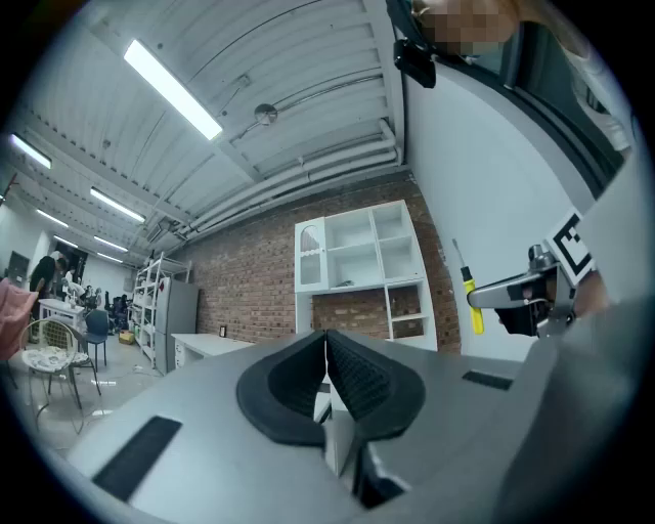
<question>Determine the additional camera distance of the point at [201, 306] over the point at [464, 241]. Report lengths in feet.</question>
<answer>4.1 feet</answer>
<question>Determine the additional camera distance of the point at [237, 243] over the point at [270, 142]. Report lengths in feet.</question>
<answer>2.2 feet</answer>
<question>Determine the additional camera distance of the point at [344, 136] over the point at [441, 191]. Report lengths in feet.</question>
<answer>1.6 feet</answer>
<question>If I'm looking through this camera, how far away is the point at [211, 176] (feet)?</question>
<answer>5.9 feet</answer>
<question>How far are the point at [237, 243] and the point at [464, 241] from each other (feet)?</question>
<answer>8.8 feet</answer>
